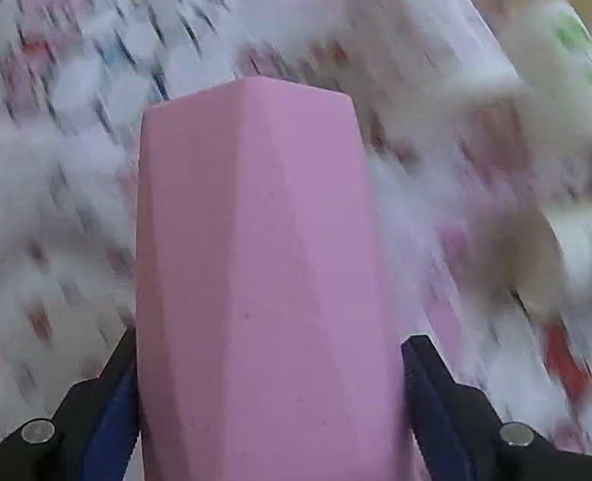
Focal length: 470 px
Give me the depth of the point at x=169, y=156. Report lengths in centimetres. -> 8.9 centimetres
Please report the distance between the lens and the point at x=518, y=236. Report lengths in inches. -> 9.1 inches
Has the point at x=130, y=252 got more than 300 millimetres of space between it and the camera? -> No
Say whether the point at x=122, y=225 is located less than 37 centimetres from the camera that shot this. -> Yes
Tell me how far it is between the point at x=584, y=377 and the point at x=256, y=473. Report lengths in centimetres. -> 24.4 centimetres
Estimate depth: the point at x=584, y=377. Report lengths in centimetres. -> 23.4 centimetres
